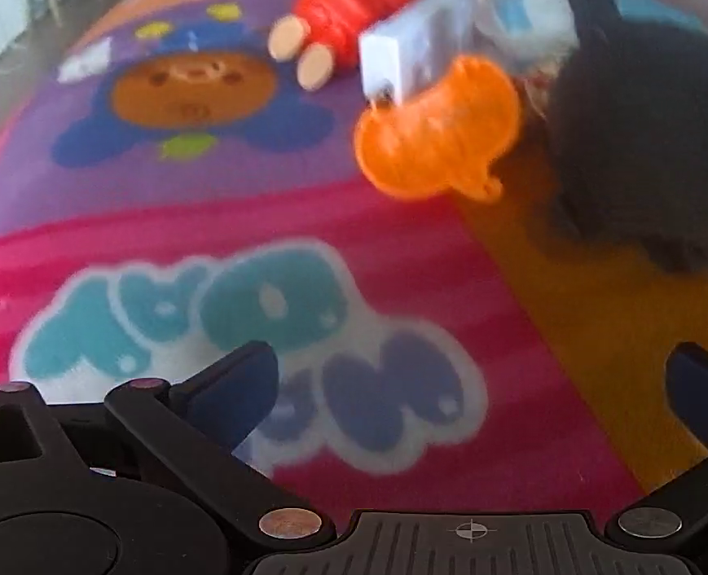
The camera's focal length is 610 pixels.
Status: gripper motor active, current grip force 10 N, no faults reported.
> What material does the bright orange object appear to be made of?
Translucent plastic
> Can you tell if the orange plastic toy at (439, 138) is more than 100 mm away from the camera?
yep
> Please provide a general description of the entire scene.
The view shows a brightly coloured surface printed with a cartoon face and bubble-style lettering, with the black parts of a gripper along the lower edge. Several items rest towards the far side, including a translucent orange object, a pale box-like object, a red item and a large dark object on the right.
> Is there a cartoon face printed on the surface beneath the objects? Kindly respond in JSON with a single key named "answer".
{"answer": "yes"}
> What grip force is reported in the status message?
10 N
> Depth-wise, the point at (671, 142) or the red toy at (358, 4): which comes first?
the point at (671, 142)
